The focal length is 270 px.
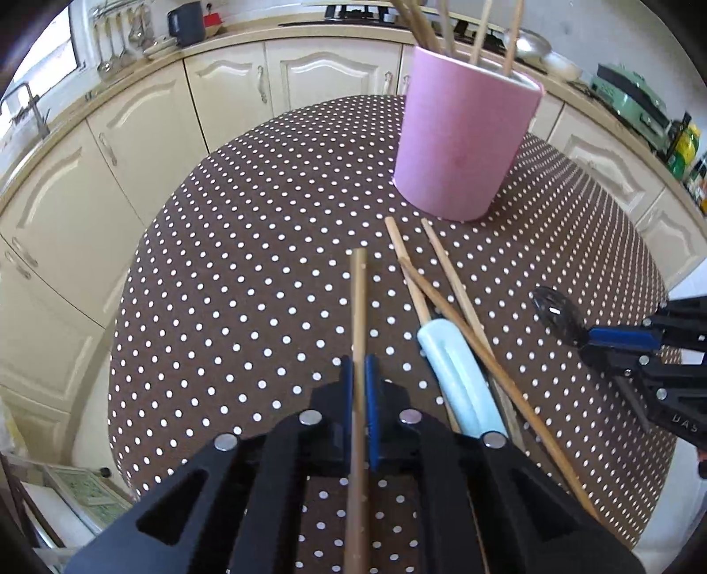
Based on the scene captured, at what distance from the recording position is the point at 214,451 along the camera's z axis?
63mm

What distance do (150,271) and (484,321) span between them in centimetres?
22.9

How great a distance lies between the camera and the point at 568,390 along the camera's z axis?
0.418ft

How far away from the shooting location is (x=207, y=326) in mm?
140

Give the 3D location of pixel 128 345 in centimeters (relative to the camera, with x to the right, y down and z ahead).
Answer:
(-14.7, 3.3, 12.8)

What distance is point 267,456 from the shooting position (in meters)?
0.06

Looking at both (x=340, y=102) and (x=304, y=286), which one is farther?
(x=340, y=102)

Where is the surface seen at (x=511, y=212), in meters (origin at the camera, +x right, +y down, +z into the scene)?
(0.134, -0.071, 0.200)

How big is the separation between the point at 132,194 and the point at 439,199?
108.9cm

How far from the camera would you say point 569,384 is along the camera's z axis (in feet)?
0.42

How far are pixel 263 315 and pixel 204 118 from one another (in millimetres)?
1163

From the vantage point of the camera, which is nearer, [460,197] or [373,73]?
[460,197]

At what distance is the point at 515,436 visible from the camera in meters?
0.11

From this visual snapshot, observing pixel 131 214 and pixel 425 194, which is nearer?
pixel 425 194

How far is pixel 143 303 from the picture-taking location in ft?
0.47

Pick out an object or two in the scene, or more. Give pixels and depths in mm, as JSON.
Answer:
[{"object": "single wooden chopstick", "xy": [359, 309], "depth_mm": 144}]

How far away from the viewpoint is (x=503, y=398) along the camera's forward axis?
0.408ft

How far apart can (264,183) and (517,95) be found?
19.2 cm
